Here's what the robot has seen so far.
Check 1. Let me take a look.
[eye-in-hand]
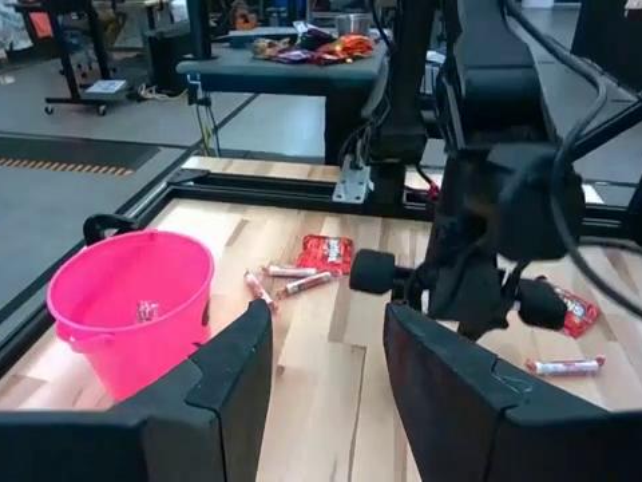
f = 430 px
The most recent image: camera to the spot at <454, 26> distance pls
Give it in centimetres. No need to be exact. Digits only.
36
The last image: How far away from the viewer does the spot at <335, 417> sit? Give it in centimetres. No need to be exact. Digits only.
40
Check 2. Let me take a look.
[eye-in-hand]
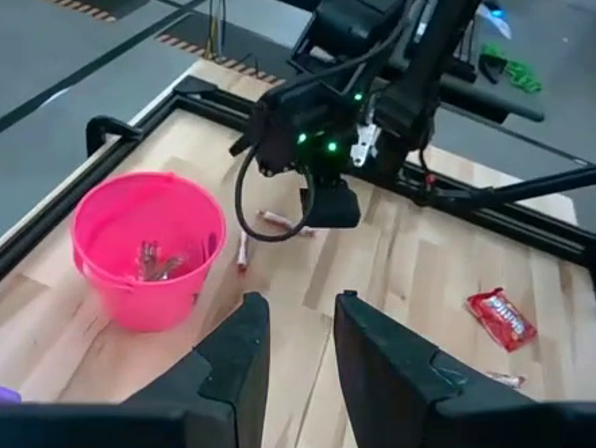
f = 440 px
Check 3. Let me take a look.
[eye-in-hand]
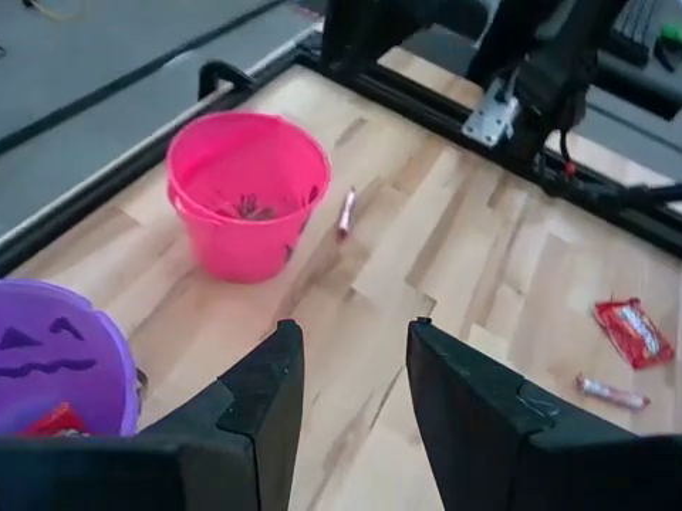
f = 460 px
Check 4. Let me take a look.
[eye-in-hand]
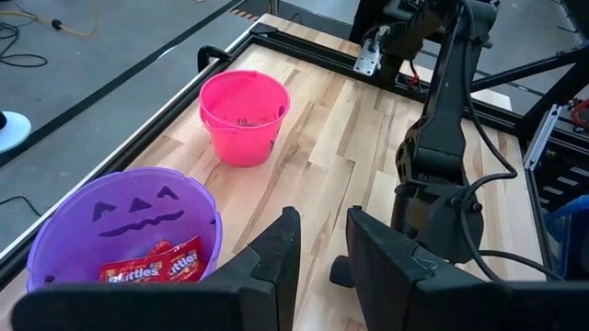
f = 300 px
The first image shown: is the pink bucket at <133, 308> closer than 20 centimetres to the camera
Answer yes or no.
no
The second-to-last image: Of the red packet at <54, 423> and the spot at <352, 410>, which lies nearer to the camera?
red packet at <54, 423>
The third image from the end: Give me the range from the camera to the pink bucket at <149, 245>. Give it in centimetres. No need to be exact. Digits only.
51
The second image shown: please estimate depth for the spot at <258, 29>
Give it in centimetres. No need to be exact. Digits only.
298
